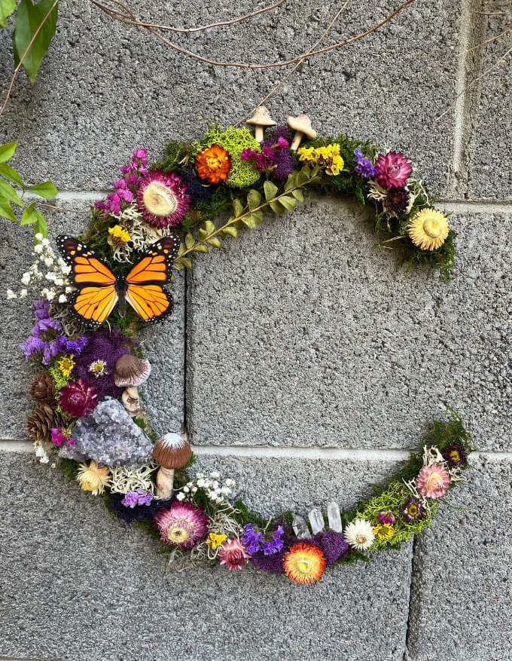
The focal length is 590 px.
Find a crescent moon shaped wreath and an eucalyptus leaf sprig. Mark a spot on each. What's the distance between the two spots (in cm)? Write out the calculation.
Crescent moon shaped wreath: at (141, 280), depth ≈ 47.4 cm
Eucalyptus leaf sprig: at (248, 214), depth ≈ 49.3 cm
Difference across the image ≈ 10.2 cm
Depth difference = 49.3 - 47.4 = 1.9 cm
Total distance = √(difference across the image² + depth difference²) = √(10.2² + 1.9²) = 10.4 cm
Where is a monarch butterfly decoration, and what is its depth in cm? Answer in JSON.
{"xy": [119, 287], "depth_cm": 47.7}
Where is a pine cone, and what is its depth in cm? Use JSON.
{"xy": [43, 423], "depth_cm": 50.6}
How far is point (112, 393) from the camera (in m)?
0.50
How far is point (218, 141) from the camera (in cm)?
47.8
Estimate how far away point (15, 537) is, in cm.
55.6
